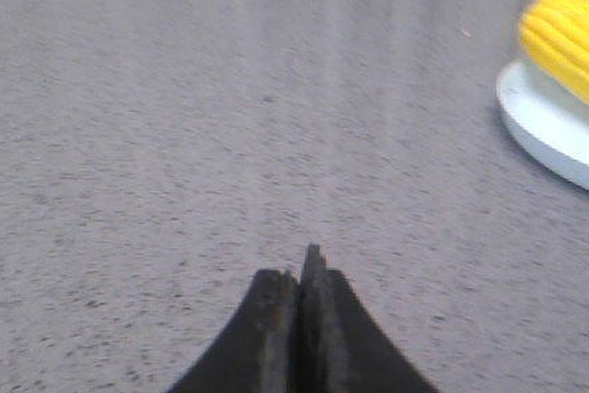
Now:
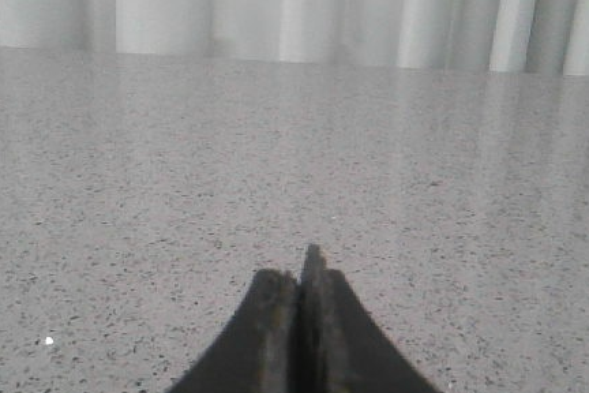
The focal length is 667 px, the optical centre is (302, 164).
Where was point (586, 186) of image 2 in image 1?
[412, 85]
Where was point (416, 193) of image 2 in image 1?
[250, 112]
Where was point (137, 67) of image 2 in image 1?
out of view
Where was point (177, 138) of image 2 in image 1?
out of view
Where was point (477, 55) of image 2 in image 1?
out of view
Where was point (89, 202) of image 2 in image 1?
out of view
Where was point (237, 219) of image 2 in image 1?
[60, 166]
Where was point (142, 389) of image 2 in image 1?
out of view
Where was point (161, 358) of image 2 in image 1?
out of view
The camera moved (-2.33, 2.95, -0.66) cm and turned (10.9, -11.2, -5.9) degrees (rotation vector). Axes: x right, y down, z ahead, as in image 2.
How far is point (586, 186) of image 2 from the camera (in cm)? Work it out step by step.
Same point in image 1: (412, 85)
Lens distortion: small
Corrected for the turn = (412, 85) rotated by (-10.9, 11.2, 5.9) degrees = (553, 231)
Disparity in y = 231 - 186 = 45 px
Pixels from centre = 231 - 164 = 67 px
Depth = (focal length · move down - pixels from centre · move ahead) / disparity = (667 · 2.95 - 67 · (-0.66)) / 45 = (1967.65 - (-44.22)) / 45 = 2011.87 / 45 = 44.7 cm
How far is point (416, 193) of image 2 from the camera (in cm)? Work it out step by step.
Same point in image 1: (250, 112)
Lens distortion: small
Corrected for the turn = (250, 112) rotated by (-10.9, 11.2, 5.9) degrees = (380, 241)
Disparity in y = 241 - 193 = 48 px
Pixels from centre = 241 - 164 = 77 px
Depth = (focal length · move down - pixels from centre · move ahead) / disparity = (667 · 2.95 - 77 · (-0.66)) / 48 = (1967.65 - (-50.82)) / 48 = 2018.47 / 48 = 42.1 cm
